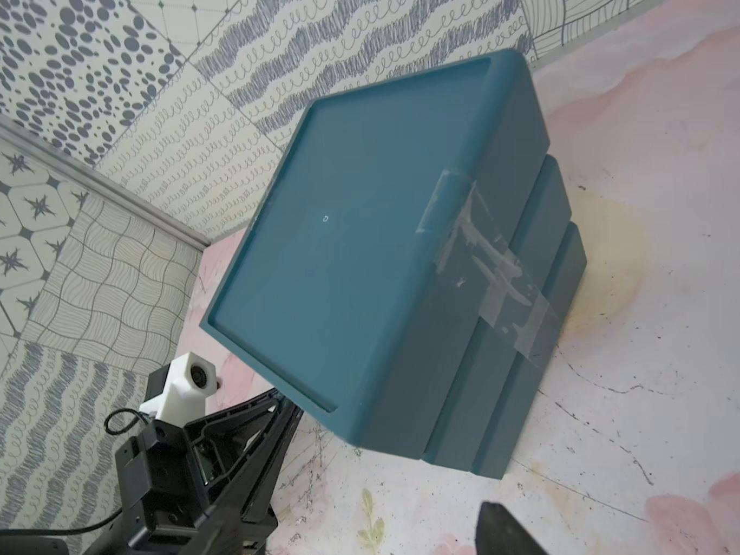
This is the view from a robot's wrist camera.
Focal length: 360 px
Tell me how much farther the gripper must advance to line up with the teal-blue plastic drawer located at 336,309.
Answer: About 12.0 centimeters.
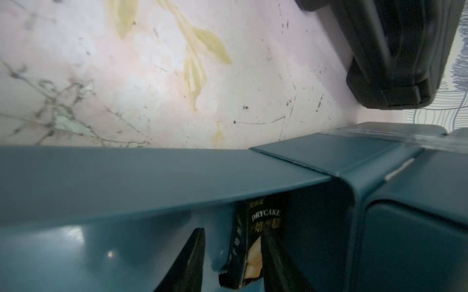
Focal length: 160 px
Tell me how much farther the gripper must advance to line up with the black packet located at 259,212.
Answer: About 2.1 centimeters.
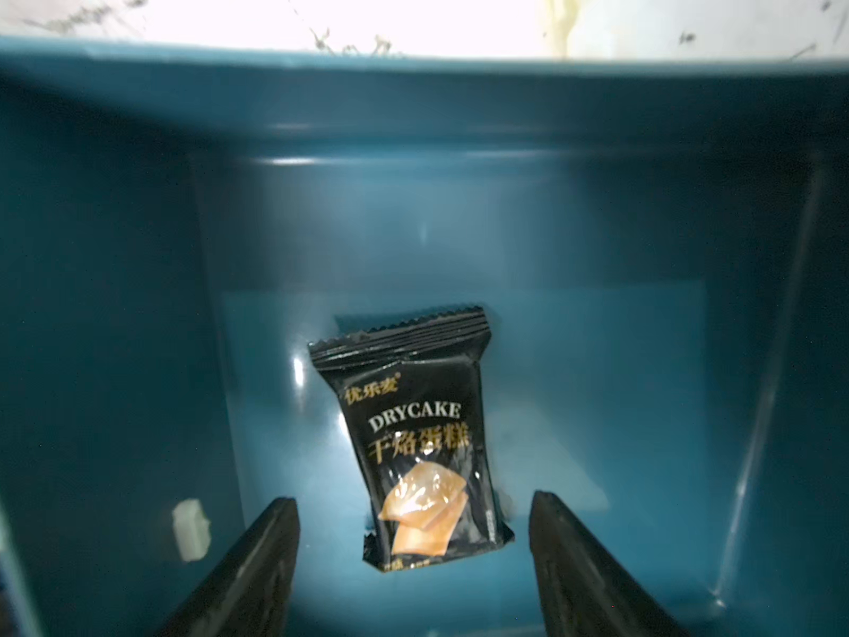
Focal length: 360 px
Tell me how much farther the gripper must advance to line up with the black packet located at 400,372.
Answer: About 2.5 centimeters.
